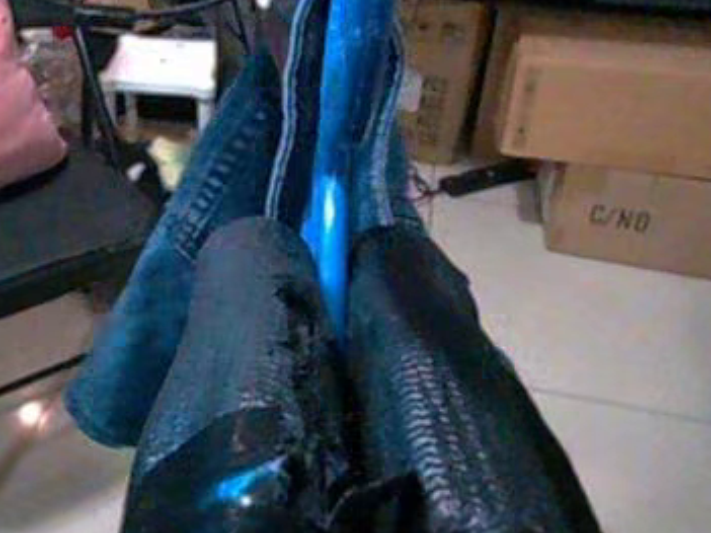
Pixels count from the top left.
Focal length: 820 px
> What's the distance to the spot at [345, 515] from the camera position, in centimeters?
I'd estimate 6.8 cm.
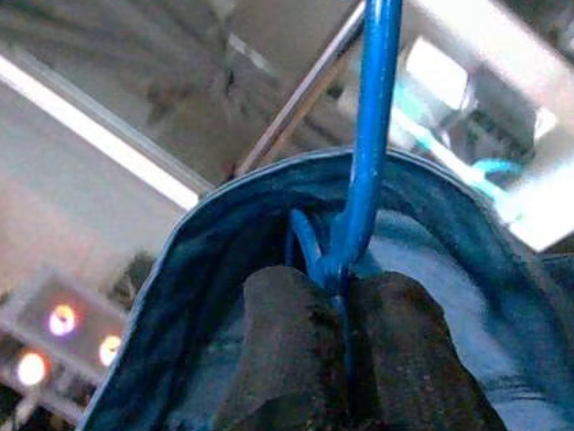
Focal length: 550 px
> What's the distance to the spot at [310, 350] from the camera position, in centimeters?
I'd estimate 6.7 cm.
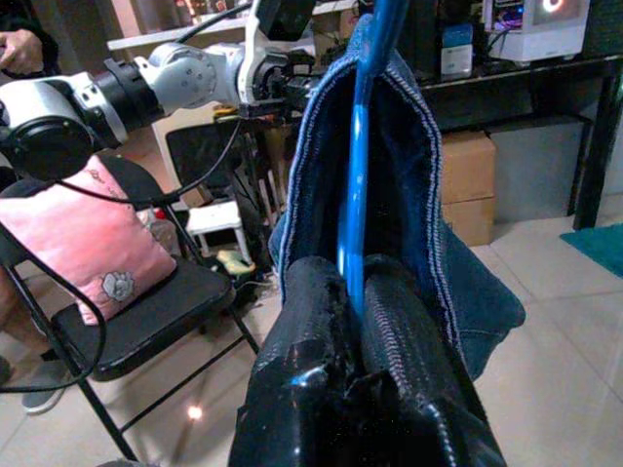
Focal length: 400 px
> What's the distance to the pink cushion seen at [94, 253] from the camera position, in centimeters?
I'd estimate 91.4 cm.
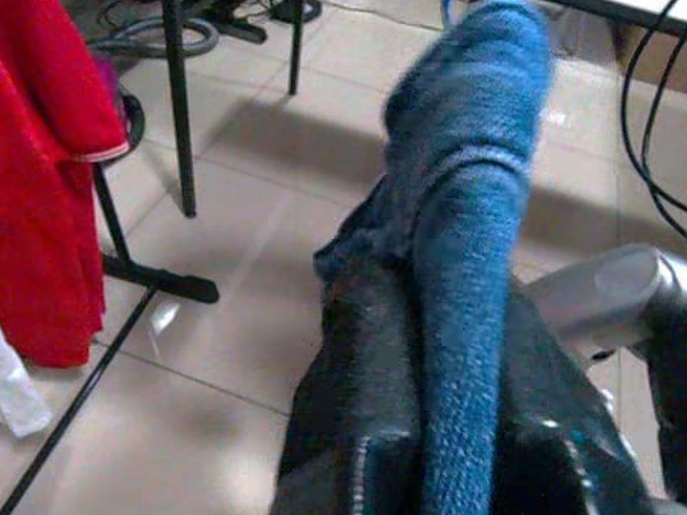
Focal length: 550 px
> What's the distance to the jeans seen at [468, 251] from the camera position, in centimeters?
I'd estimate 6.7 cm.
